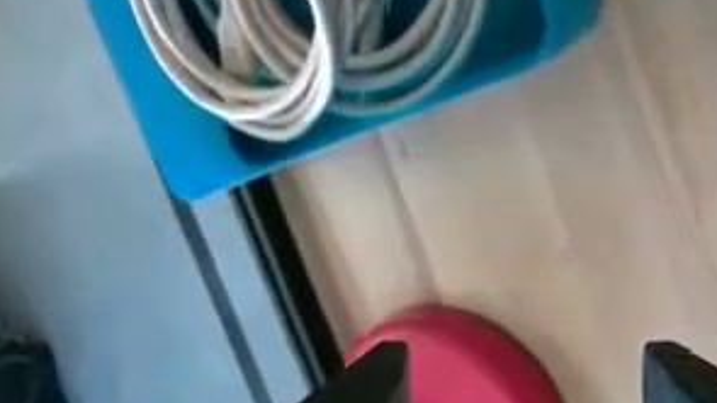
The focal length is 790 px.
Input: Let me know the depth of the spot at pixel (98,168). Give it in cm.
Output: Approx. 225.6 centimetres
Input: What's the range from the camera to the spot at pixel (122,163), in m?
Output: Approx. 2.173 metres
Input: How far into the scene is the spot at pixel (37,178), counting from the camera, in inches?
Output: Approx. 97.4 inches
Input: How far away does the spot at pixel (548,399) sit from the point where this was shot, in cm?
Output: Approx. 39.7 centimetres
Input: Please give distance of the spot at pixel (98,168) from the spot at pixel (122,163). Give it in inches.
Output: Approx. 4.7 inches
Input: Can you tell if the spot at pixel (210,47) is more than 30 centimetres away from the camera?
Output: Yes
